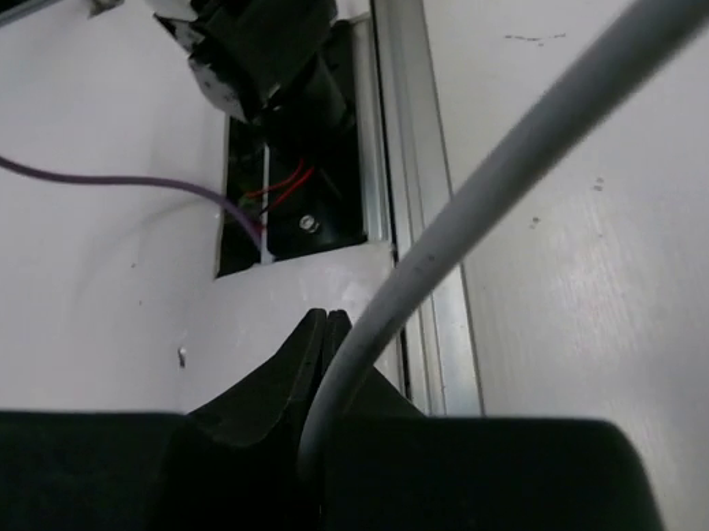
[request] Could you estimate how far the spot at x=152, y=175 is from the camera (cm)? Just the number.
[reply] 44.1
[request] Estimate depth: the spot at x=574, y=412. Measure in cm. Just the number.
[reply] 26.7
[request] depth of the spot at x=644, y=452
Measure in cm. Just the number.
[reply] 25.0
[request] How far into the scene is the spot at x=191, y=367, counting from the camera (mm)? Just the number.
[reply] 352
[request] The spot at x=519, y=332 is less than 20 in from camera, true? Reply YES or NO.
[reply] YES
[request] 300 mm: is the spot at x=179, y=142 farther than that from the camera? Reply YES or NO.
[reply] YES
